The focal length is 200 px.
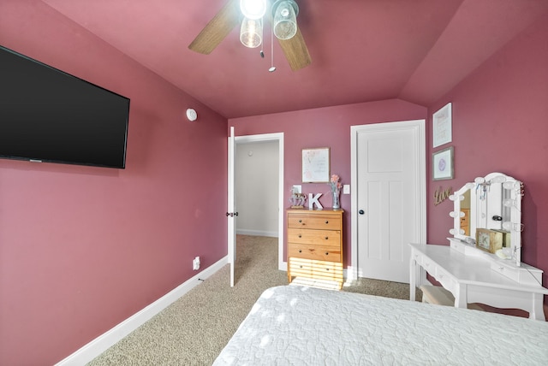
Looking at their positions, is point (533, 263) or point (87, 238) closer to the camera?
point (533, 263)

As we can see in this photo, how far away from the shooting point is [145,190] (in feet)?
5.98

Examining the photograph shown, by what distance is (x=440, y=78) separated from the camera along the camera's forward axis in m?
1.82

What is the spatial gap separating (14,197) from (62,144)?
0.36m

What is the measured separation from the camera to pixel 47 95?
3.72 feet

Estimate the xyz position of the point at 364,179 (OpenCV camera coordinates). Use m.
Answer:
(1.20, -0.05, 2.61)

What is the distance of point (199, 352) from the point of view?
1.48m

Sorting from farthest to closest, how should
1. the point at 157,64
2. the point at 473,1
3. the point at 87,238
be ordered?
the point at 157,64, the point at 87,238, the point at 473,1

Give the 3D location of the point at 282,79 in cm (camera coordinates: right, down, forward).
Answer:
(8, -106, 202)

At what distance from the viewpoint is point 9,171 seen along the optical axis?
1.08 m

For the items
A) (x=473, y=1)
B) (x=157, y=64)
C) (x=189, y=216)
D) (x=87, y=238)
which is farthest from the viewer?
(x=189, y=216)

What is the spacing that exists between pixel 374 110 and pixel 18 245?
3376mm

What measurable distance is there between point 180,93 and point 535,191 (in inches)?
118

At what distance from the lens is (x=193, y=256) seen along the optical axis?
2.42m

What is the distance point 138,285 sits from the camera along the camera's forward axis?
1760 millimetres

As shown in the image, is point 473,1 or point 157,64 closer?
point 473,1

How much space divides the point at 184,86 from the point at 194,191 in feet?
3.97

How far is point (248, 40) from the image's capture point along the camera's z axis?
104cm

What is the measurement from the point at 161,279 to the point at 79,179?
120cm

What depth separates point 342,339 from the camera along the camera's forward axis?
0.77 meters

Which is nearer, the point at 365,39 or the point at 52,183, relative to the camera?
the point at 52,183

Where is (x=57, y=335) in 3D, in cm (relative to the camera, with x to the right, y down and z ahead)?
(-139, 98, 126)

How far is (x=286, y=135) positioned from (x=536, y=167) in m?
2.31
